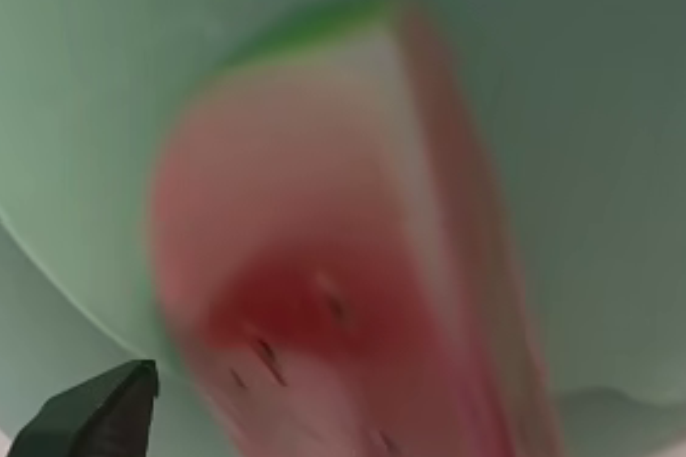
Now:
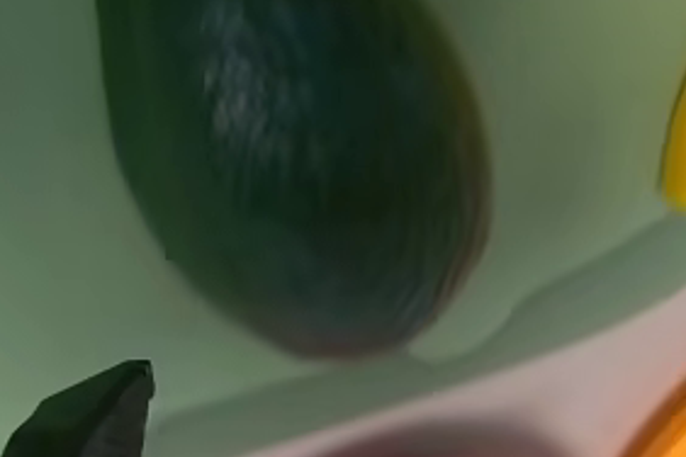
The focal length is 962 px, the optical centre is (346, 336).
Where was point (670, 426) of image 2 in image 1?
out of view
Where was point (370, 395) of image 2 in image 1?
out of view
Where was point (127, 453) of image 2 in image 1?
on the gripper
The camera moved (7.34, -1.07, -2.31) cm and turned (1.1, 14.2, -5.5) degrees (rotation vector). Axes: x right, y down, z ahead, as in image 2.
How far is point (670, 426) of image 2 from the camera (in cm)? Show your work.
Same point in image 1: out of view, so can't triangulate
Depth ≈ 31.5 cm
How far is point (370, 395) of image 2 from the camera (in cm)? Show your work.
Same point in image 1: out of view, so can't triangulate
Depth ≈ 24.3 cm
